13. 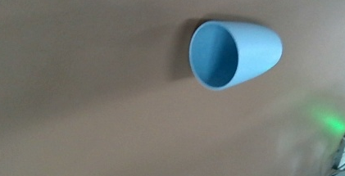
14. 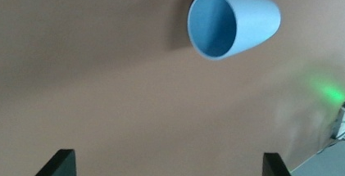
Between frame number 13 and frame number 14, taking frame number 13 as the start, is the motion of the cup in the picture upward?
yes
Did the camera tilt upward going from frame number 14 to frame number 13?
yes
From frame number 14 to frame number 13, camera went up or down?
up
